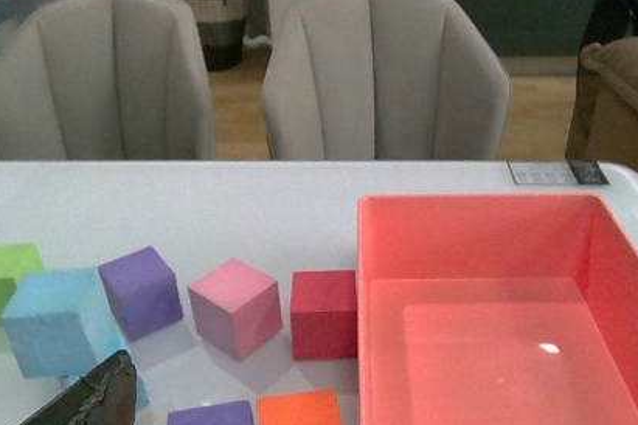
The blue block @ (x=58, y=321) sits 42.6 centimeters from the gripper's fingertips.
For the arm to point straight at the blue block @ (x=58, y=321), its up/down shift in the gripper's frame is 21.6 centimeters down.
